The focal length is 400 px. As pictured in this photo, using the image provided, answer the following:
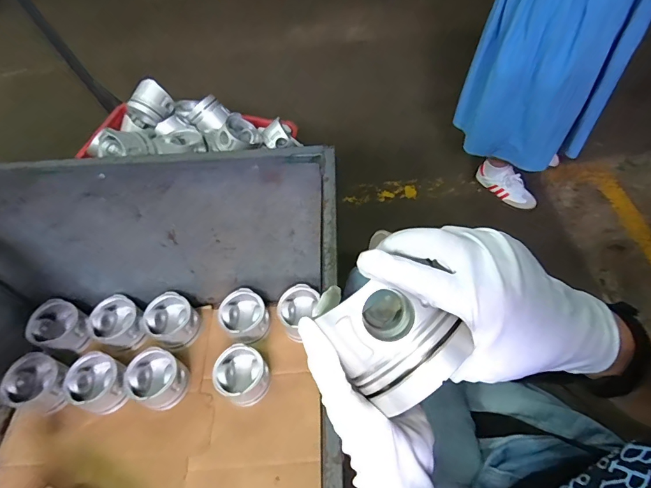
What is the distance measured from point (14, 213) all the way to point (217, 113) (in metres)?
0.575

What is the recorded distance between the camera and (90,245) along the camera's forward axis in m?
0.793

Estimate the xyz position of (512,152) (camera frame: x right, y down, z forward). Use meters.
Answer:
(0.543, -0.265, 1.116)

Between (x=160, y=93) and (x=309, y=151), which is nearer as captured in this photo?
(x=309, y=151)

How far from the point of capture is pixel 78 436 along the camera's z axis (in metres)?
0.858

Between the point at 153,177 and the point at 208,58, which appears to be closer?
the point at 153,177

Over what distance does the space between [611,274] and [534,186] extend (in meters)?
0.366

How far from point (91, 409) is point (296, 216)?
1.959 feet

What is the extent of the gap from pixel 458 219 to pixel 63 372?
1134 millimetres

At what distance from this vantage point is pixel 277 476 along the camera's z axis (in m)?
0.784

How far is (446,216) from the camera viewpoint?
4.317ft

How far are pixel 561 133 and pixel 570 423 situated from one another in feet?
2.910

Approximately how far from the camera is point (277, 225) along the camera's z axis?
0.754 m

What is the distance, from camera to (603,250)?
1.186 m

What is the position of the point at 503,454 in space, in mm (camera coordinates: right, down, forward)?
(200, 236, 433)

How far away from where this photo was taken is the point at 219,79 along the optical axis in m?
2.314

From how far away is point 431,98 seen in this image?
1.567m

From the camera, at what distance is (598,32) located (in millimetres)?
882

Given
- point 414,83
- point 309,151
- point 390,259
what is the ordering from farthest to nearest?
point 414,83, point 309,151, point 390,259

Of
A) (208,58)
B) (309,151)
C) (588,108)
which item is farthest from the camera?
(208,58)

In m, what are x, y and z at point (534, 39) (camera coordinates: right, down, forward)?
(0.476, -0.464, 0.872)

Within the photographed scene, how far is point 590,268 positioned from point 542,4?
0.764 m
